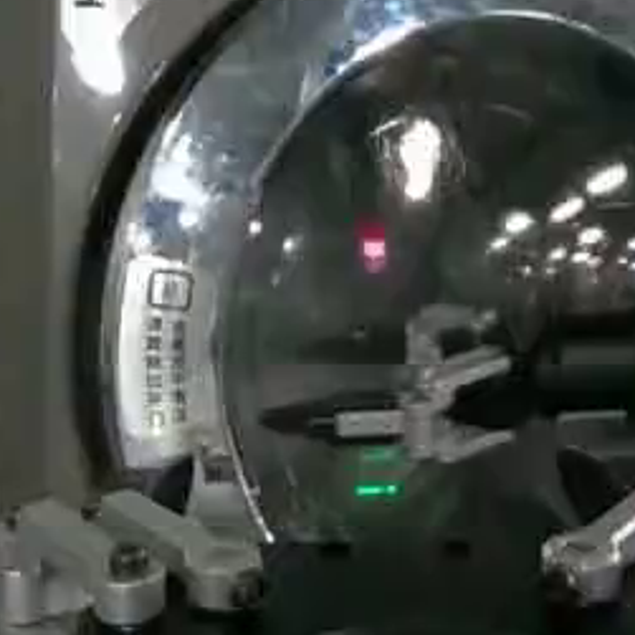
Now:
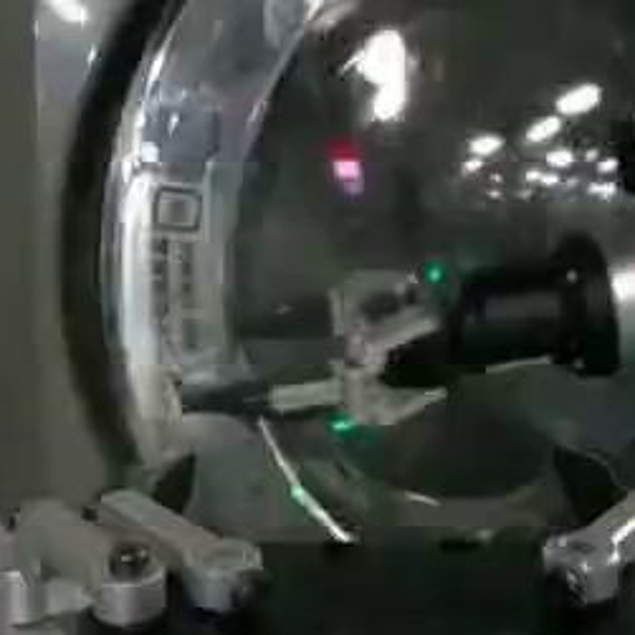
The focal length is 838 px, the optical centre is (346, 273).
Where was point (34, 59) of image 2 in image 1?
[50, 133]
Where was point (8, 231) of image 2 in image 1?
[21, 302]
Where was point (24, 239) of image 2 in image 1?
[35, 310]
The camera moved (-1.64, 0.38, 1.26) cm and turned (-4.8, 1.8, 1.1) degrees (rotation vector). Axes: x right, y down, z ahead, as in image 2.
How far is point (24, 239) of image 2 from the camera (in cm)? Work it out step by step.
In image 1: (35, 310)
Lens distortion: small
Corrected for the turn = (35, 310) rotated by (4.8, -1.8, -1.1) degrees = (5, 246)
Parallax in x = 5 - 24 = -19 px
Pixels from centre = 5 - 346 = -341 px
Depth = (focal length * move right - pixels from centre * move ahead) / parallax = (838 * (-1.64) - (-341) * 1.26) / (-19) = (-1374.32 - (-429.66)) / (-19) = -944.66 / (-19) = 49.7 cm
